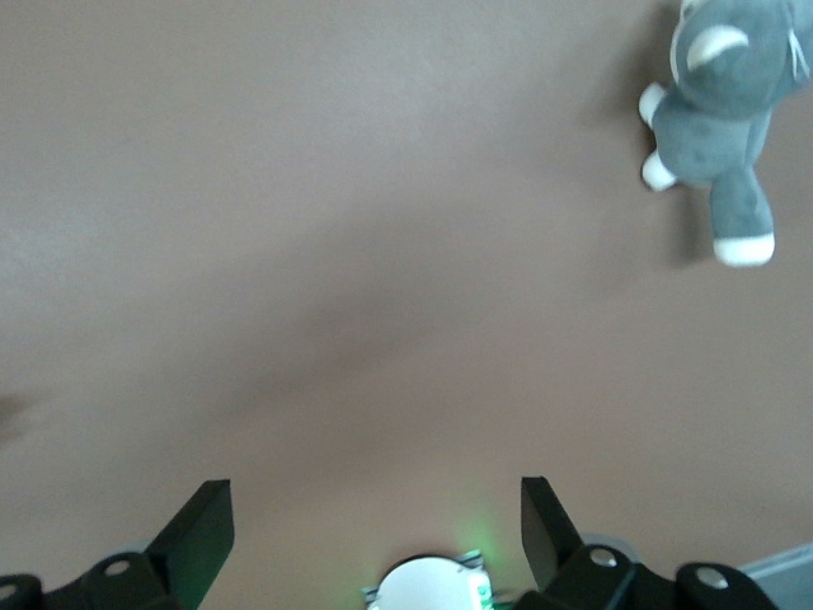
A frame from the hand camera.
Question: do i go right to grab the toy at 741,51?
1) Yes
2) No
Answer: 1

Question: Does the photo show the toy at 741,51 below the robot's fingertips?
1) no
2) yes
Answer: 1

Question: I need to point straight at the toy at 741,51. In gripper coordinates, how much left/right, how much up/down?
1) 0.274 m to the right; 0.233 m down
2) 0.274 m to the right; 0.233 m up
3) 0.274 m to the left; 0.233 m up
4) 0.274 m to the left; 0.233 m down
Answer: 2

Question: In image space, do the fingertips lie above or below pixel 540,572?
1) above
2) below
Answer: 1

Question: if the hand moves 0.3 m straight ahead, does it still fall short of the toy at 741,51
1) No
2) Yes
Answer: 1

